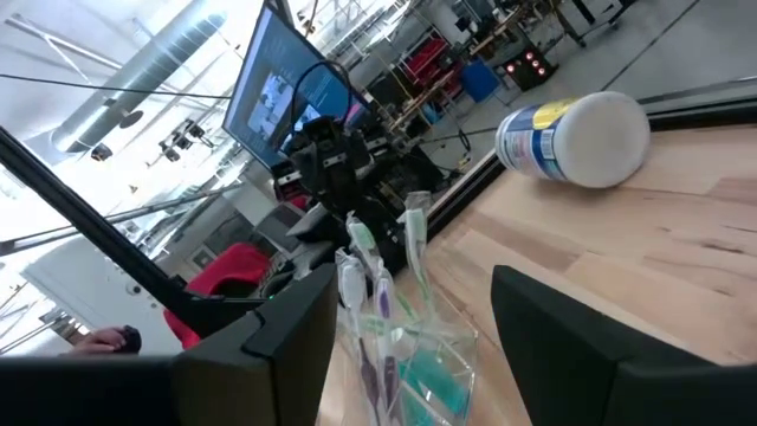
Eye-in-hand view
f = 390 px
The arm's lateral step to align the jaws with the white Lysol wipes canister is 206 mm to the right.
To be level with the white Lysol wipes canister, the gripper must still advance 335 mm.
